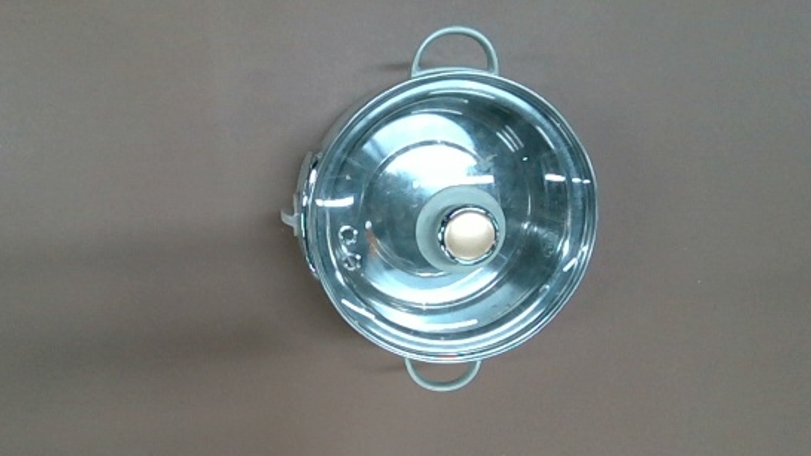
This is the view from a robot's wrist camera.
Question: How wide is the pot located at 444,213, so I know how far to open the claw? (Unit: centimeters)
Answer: 24.3

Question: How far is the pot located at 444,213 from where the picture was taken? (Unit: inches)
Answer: 17.1

